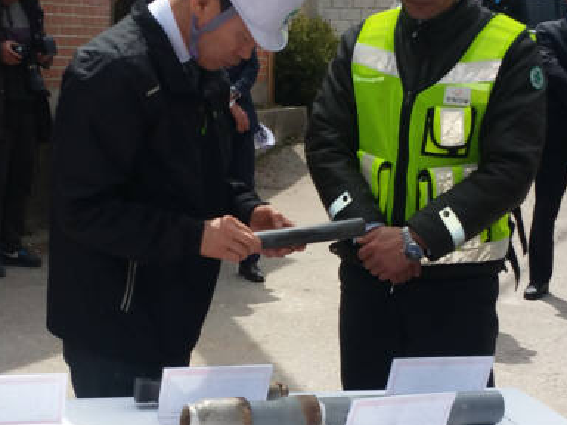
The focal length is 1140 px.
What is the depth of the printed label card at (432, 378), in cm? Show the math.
Edges: (388, 378), (491, 374)
Physical size ≈ 22.6 cm
Apparent size = √((491 - 388)² + (378 - 374)²) = 103 px
Distance from the camera = focal length · physical size / apparent size = 1140 · 22.6 / 103 = 250.1 cm
